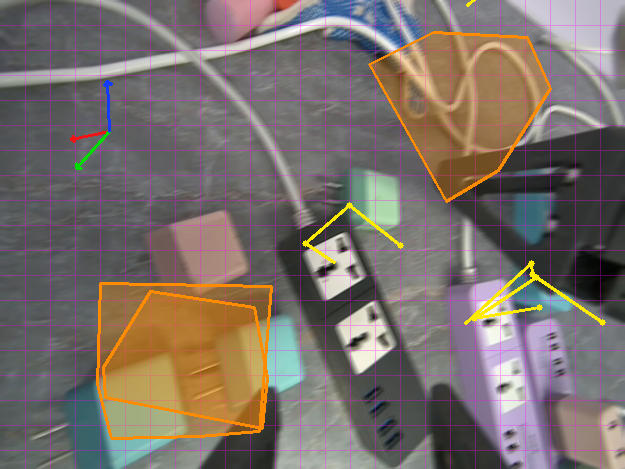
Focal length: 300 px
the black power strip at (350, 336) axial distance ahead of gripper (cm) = 9.0
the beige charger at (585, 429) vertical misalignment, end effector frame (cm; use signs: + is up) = -14.6
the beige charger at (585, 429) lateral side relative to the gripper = right
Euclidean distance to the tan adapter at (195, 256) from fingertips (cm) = 12.6
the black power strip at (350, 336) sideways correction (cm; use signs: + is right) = +0.3
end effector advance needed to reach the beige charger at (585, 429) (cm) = 8.3
